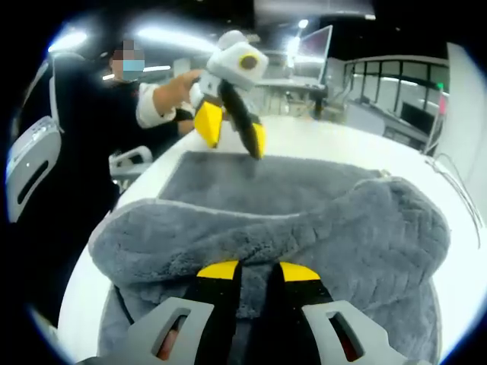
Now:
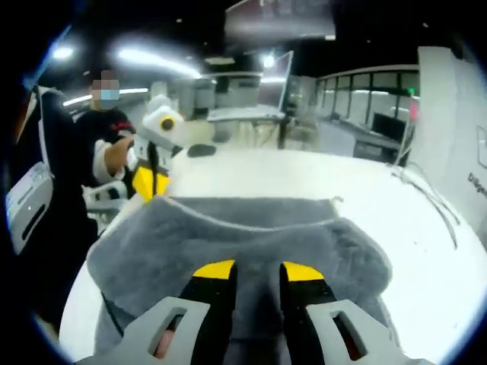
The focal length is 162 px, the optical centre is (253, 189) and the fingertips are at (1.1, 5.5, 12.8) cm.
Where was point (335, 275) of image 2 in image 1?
[402, 240]
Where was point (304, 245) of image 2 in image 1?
[368, 205]
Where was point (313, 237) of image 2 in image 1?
[375, 196]
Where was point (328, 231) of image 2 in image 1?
[389, 191]
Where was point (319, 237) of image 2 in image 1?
[381, 196]
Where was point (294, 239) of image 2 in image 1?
[357, 197]
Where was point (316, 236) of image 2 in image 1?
[378, 194]
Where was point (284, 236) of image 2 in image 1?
[347, 195]
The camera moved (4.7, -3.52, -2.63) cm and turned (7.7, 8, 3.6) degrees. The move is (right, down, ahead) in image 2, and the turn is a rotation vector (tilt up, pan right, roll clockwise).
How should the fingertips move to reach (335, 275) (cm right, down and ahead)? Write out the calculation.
In image 1: (402, 240)
Lens distortion: too large to triangulate
Depth ≈ 15.0 cm
Right of the camera ≈ 9.5 cm
Down from the camera ≈ 10.1 cm
Offset = (right, down, depth) - fingertips = (9.5, 10.1, 15.0) - (1.1, 5.5, 12.8) = (8.4, 4.6, 2.2) cm
Between the fingers? no
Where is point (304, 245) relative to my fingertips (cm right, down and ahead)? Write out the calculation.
In image 1: (368, 205)
Lens distortion: too large to triangulate
Depth ≈ 18.8 cm
Right of the camera ≈ 6.5 cm
Down from the camera ≈ 7.2 cm
Offset = (right, down, depth) - fingertips = (6.5, 7.2, 18.8) - (1.1, 5.5, 12.8) = (5.4, 1.7, 6.0) cm
Between the fingers? no
